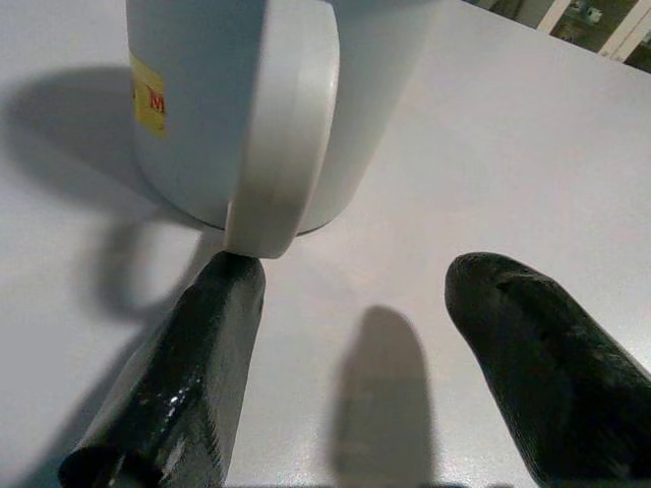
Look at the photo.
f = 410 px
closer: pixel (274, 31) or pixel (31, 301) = pixel (274, 31)
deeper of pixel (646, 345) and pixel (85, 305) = pixel (646, 345)
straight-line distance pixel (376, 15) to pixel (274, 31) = 3.1 centimeters
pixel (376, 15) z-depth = 8.3 centimeters
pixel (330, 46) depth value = 6.4 centimeters
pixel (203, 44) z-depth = 8.3 centimeters
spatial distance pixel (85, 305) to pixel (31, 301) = 1.1 centimeters
